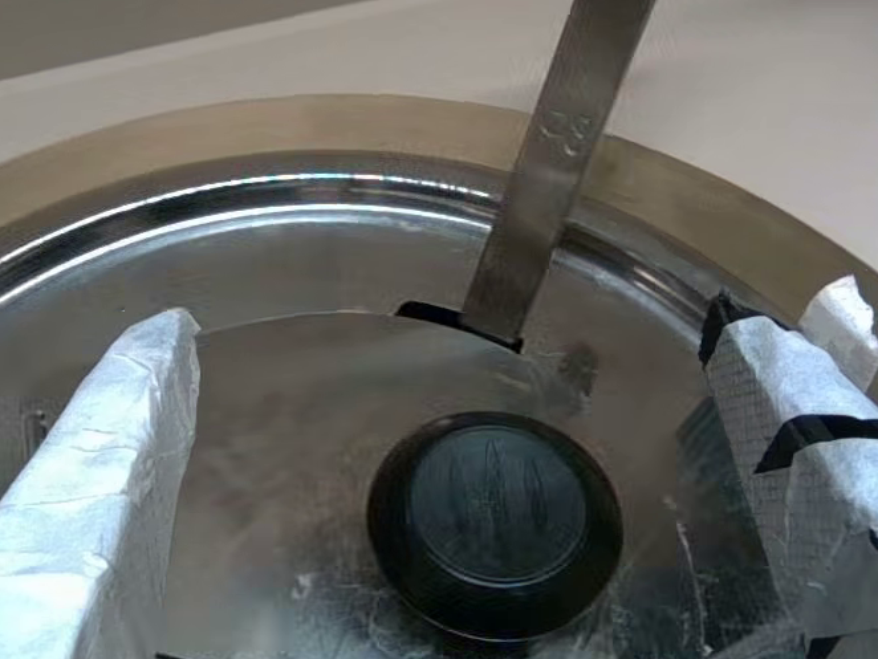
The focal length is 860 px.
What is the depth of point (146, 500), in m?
0.09
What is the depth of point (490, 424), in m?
0.16
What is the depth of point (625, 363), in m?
0.19
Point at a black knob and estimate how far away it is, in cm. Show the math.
Pixel: (495, 525)
Endpoints: (406, 438), (581, 613)
Size in the image = √((581 - 406)² + (613 - 438)²) = 247 px
True size ≈ 4.4 cm
Depth = focal length × true size / size in the image = 860 × 4.4 / 247 = 15.3 cm
